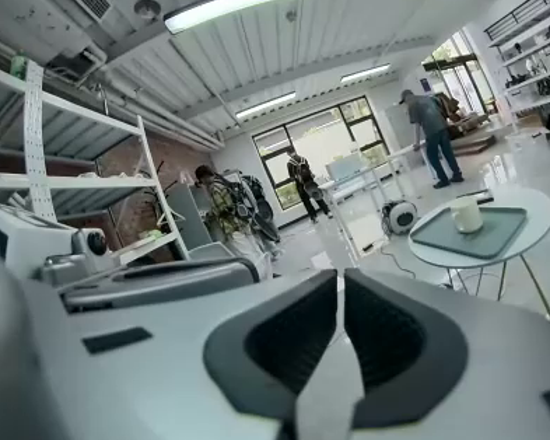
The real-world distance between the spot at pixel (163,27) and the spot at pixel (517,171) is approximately 4.20 m.
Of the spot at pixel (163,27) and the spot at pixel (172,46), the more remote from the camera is the spot at pixel (172,46).
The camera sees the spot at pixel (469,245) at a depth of 0.42 m.
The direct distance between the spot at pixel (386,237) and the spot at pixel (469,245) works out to 1.93 m.
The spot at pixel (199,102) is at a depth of 3.37 m.
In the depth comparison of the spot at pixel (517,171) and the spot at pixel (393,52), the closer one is the spot at pixel (517,171).
